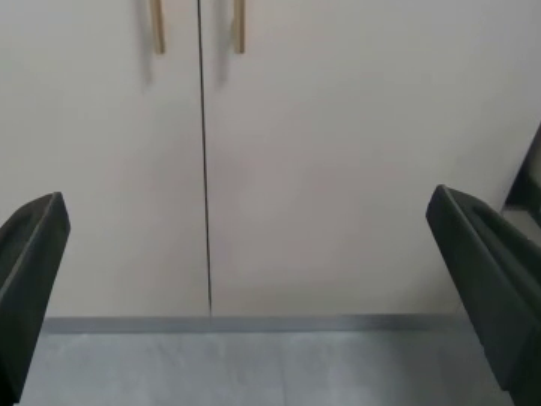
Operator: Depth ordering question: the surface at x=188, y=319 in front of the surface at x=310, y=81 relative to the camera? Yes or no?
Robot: no
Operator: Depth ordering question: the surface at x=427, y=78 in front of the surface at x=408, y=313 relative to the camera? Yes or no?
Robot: yes
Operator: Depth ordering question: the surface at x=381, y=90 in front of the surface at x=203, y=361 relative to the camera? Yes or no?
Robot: yes
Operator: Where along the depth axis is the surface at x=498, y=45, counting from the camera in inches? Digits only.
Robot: 22.7
